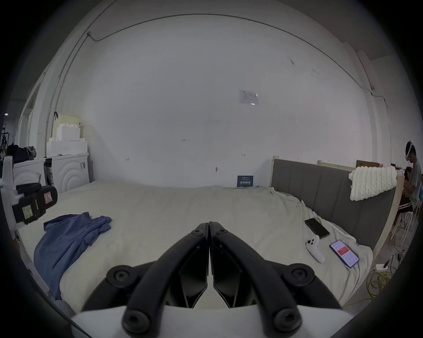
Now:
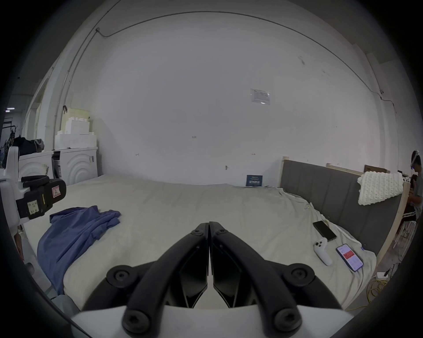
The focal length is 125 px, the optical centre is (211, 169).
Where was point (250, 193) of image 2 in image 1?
[241, 193]
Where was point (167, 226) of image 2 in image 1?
[158, 230]
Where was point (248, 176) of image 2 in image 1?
[238, 177]
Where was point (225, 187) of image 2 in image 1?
[216, 189]
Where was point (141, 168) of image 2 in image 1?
[132, 173]
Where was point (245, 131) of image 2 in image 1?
[234, 132]
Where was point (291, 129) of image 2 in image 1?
[280, 128]
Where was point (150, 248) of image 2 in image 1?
[141, 252]
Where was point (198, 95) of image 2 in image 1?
[186, 98]
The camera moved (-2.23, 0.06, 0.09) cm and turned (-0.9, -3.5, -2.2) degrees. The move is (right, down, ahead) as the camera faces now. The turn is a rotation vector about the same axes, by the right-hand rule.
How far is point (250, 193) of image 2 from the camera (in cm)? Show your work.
Match in image 1: (241, 193)
Lens distortion: small
Without the rotation = (241, 193) rotated by (0.9, 3.5, 2.2) degrees = (248, 193)
Shift in x = 248 − 250 = -2 px, too small to triangulate
Depth by eye ≈ 100.1 cm
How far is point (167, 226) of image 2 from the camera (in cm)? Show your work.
Match in image 1: (158, 230)
Lens distortion: too large to triangulate
Depth by eye ≈ 50.0 cm
